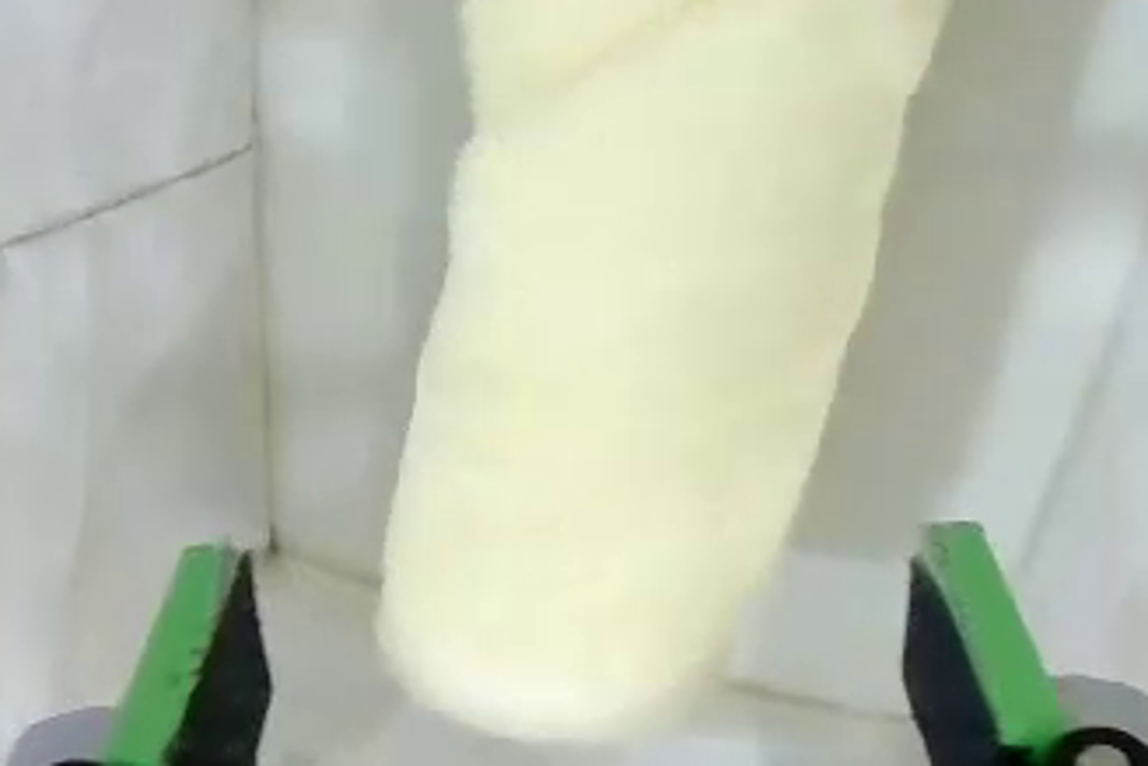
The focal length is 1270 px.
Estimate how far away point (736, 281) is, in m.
0.198
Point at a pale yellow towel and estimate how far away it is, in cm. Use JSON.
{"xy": [687, 120], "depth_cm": 18.4}
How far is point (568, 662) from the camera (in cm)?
23.3
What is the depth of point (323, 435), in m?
0.318
